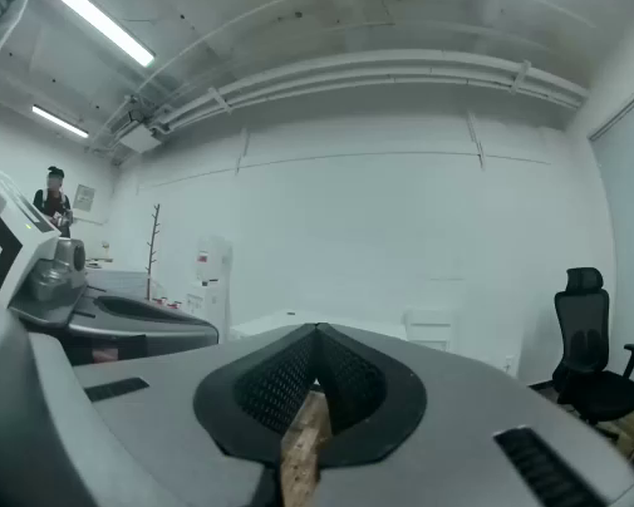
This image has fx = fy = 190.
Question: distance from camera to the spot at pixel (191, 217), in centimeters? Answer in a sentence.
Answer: Seen from the camera, the spot at pixel (191, 217) lies at a depth of 209cm.

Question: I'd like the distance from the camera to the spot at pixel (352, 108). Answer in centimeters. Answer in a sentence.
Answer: The camera sees the spot at pixel (352, 108) at a depth of 147cm.

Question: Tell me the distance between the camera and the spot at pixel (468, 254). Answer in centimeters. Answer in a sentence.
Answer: By my estimate, the spot at pixel (468, 254) is 113cm from the camera.

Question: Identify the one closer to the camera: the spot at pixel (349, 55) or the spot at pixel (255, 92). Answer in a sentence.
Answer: Of the two, the spot at pixel (349, 55) and the spot at pixel (255, 92), the one nearest the camera is the spot at pixel (349, 55).

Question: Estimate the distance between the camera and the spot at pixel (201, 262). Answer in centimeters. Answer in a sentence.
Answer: The distance from the camera to the spot at pixel (201, 262) comes out to 163cm.

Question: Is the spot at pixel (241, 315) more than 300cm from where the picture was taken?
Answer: no

